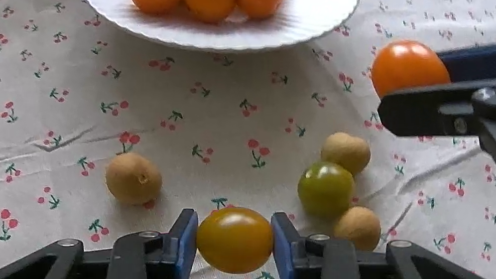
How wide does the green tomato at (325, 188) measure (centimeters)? I'd put it at 3.0 centimeters.
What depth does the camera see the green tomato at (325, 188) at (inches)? The camera is 7.3 inches from the green tomato at (325, 188).
